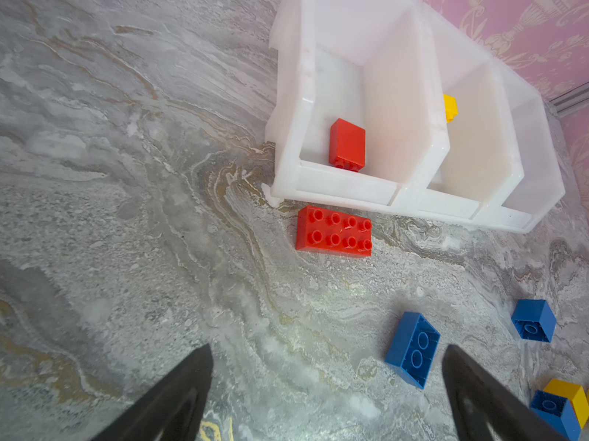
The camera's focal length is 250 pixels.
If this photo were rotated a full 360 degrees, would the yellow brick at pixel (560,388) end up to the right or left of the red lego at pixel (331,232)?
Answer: right
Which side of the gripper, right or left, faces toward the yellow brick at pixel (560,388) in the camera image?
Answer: right
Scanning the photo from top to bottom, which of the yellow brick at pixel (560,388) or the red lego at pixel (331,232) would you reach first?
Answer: the red lego
